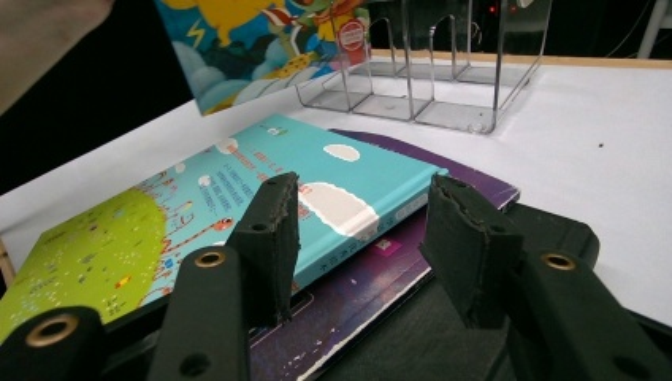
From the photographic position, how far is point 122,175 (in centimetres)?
39.6

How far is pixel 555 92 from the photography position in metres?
0.338

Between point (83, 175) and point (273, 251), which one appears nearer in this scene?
point (273, 251)

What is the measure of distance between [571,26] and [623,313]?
71.04 inches

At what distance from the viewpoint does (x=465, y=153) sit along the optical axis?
0.292 m

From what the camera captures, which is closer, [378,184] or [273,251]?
[273,251]

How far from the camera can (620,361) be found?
47 millimetres

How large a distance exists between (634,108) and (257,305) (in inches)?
14.10

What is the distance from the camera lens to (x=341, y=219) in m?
0.167

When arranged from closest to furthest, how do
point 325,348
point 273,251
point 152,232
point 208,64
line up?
point 273,251 → point 325,348 → point 152,232 → point 208,64

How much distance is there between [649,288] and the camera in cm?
17.3

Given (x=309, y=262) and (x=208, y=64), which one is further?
(x=208, y=64)

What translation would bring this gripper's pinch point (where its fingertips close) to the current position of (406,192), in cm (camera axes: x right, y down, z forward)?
(2.6, -0.5, 5.5)

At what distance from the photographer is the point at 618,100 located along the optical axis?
0.998 ft

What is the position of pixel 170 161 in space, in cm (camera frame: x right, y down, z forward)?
(-19.2, -3.4, 39.9)

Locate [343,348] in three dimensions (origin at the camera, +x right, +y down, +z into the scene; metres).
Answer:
(0.003, 0.063, 0.138)

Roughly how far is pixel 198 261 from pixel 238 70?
0.318 meters

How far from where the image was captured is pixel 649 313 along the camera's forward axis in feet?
0.538

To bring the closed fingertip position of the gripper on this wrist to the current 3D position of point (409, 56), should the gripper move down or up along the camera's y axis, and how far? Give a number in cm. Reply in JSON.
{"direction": "up", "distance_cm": 12.8}

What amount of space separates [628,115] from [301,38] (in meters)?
0.315

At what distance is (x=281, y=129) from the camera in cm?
32.9

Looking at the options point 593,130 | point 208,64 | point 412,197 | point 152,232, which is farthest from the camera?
point 208,64

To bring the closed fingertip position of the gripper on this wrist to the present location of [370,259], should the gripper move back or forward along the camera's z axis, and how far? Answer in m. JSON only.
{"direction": "forward", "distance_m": 0.055}

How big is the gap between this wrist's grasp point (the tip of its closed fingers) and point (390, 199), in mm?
57

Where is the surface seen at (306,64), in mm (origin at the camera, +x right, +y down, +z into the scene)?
(-33, -144, 394)

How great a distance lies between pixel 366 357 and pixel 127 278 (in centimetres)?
15.5
